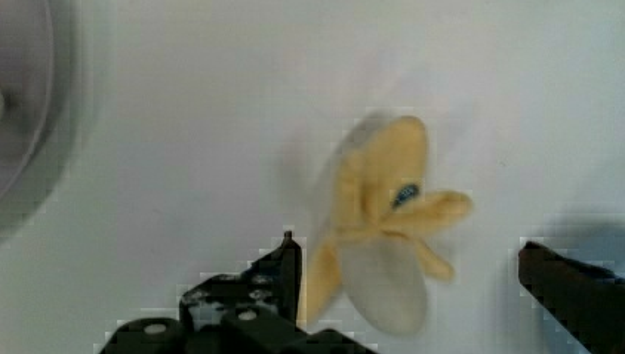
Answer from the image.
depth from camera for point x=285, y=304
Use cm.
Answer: 11.3
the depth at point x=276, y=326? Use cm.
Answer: 9.6
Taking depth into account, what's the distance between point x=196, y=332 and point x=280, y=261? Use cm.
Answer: 4.0
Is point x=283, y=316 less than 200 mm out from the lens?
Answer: Yes
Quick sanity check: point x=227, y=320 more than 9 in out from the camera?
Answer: No
